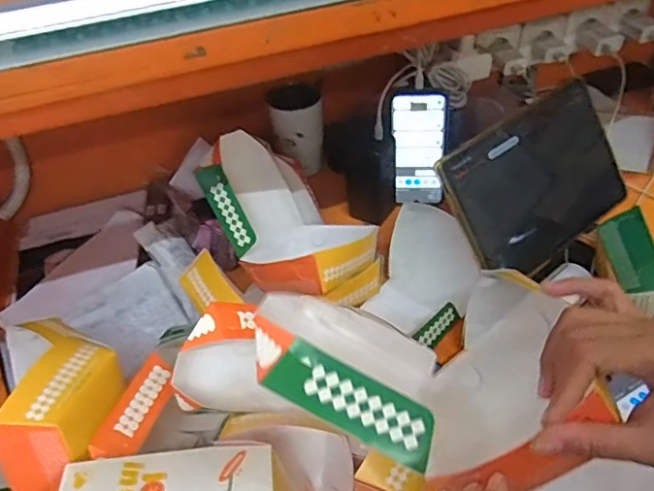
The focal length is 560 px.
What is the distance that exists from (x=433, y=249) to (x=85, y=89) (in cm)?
46.0

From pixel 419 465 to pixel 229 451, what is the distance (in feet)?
0.565

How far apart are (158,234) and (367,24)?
457 millimetres

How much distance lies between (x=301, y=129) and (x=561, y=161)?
1.202 ft

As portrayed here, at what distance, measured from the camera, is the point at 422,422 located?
0.316 meters

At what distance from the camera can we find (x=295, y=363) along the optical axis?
1.059ft

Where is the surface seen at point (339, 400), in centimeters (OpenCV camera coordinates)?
(0.7, 8.9, 31.8)

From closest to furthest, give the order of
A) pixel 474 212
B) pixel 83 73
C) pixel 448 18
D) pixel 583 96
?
pixel 83 73 → pixel 448 18 → pixel 583 96 → pixel 474 212

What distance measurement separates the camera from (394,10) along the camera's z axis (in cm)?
38.1

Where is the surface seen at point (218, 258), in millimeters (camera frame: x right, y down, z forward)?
(-142, 17, 728)

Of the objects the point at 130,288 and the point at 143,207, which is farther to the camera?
the point at 143,207

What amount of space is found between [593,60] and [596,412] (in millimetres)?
795

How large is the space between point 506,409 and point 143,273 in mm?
503

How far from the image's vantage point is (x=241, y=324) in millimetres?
478

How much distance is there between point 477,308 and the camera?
606mm

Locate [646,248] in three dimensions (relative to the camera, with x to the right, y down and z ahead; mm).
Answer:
(325, 3, 565)

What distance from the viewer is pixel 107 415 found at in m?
0.457

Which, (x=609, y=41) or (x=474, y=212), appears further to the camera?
(x=609, y=41)

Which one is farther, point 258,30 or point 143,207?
point 143,207

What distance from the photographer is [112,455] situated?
43.5cm

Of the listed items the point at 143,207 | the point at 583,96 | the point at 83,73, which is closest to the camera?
the point at 83,73

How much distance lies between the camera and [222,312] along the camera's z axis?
47.5cm

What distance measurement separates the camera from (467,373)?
405 mm
